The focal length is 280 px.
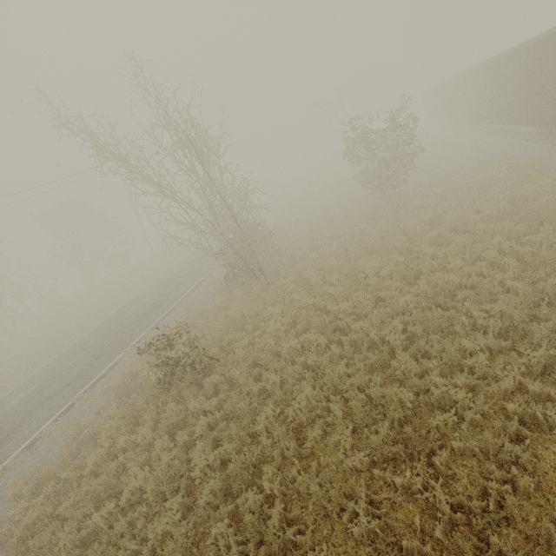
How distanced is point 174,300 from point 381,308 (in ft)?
43.9

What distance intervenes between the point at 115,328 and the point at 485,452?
18217 mm

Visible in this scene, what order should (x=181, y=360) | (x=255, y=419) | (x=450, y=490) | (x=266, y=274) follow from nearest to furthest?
1. (x=450, y=490)
2. (x=255, y=419)
3. (x=181, y=360)
4. (x=266, y=274)

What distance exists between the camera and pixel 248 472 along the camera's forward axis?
19.1 feet

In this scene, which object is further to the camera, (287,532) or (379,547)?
(287,532)

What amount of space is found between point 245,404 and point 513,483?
545 centimetres

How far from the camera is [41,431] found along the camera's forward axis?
1022cm

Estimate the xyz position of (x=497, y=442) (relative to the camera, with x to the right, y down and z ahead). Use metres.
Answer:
(3.50, 2.62, 4.43)

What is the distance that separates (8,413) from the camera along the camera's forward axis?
1234cm

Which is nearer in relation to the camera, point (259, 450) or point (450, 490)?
point (450, 490)

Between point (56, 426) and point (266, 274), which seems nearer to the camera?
point (56, 426)

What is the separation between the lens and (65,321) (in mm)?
24078

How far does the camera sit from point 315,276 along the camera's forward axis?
11.7m

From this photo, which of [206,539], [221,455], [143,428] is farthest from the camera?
[143,428]

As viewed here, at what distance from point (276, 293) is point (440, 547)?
9263 millimetres

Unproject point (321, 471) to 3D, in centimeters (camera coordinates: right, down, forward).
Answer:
(86, 378, 543)

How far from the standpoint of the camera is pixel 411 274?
952 cm

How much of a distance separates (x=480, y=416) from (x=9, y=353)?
103 feet

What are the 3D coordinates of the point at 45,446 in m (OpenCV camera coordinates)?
(-8.00, 5.79, 9.57)

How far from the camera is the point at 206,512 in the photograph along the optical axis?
18.3ft

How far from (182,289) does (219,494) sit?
14817 millimetres

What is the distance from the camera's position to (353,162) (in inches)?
678

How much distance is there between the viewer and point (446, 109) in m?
29.6
